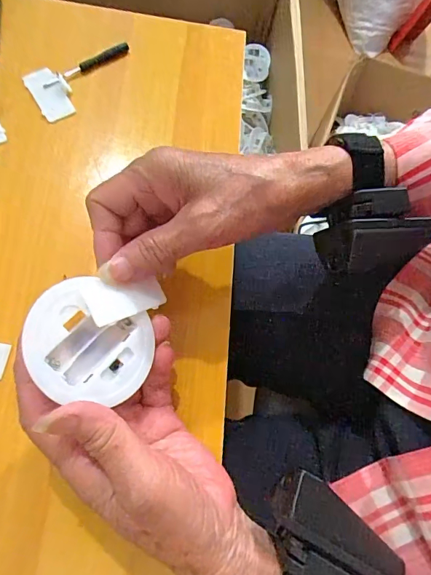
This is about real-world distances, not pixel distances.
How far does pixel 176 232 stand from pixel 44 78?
20.6 cm

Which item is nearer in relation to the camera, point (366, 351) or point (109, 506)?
point (109, 506)

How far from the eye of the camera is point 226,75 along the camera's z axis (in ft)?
1.260

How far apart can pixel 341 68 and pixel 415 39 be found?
228 millimetres

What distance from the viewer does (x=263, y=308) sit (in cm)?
33.4

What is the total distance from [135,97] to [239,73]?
101mm

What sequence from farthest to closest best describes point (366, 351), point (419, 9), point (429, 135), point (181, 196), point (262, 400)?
point (419, 9) > point (262, 400) > point (366, 351) > point (429, 135) > point (181, 196)

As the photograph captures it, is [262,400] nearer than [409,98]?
Yes

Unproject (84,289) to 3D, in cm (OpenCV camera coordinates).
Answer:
(-6.8, 0.1, 21.3)

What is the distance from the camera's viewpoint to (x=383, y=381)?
0.925ft

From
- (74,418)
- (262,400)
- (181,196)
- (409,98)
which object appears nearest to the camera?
(74,418)

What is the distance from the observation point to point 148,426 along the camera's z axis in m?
0.238

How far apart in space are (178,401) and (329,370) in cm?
14.3

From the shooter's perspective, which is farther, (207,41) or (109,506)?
(207,41)

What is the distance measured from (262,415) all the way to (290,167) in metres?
0.229

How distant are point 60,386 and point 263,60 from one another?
2.534 feet

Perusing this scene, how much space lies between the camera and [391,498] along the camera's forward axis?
268mm

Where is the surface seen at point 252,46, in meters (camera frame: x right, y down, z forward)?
(0.071, -0.456, 0.775)

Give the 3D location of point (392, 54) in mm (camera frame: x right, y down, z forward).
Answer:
(463, -610, 1072)

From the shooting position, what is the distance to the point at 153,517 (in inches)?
7.32

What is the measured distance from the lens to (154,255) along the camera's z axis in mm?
218

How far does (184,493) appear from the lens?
19.3 cm

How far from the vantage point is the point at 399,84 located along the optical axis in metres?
0.787
